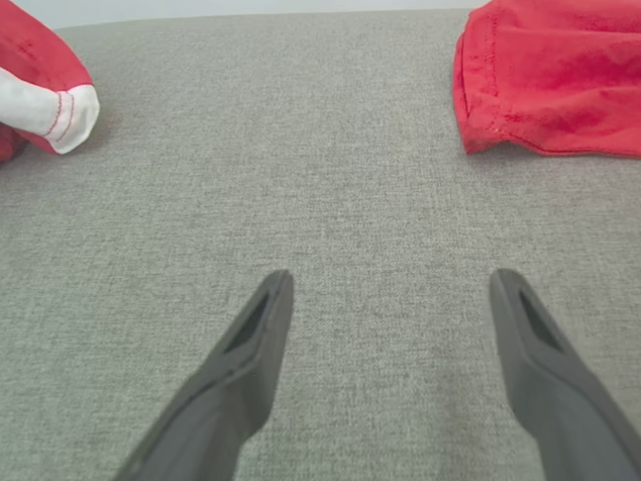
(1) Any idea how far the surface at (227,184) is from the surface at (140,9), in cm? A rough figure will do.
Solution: About 47 centimeters.
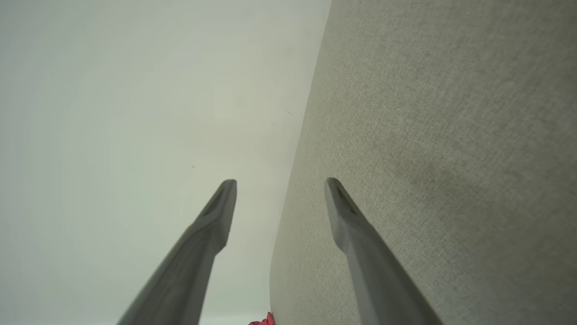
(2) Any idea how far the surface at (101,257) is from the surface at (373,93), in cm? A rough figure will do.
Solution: About 105 centimeters.
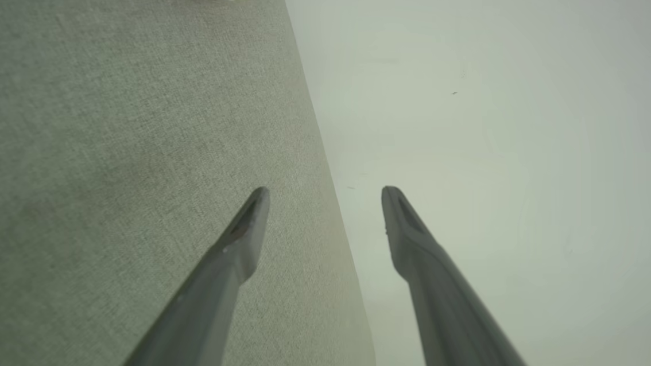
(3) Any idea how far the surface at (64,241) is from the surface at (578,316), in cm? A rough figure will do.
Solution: About 108 centimeters.
